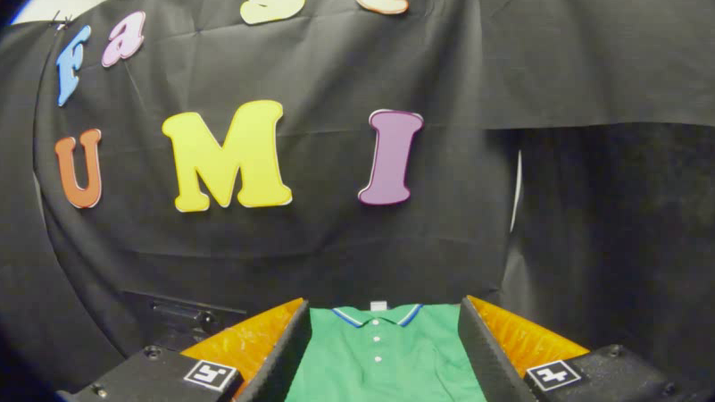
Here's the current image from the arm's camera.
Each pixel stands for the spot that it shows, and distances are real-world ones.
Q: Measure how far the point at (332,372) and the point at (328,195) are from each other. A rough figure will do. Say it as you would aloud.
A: fifty-four centimetres
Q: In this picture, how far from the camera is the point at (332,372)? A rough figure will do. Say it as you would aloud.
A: thirty centimetres
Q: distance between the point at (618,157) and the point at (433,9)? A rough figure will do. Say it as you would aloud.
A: sixty-seven centimetres
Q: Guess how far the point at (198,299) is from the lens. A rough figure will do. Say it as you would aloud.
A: eighty-two centimetres
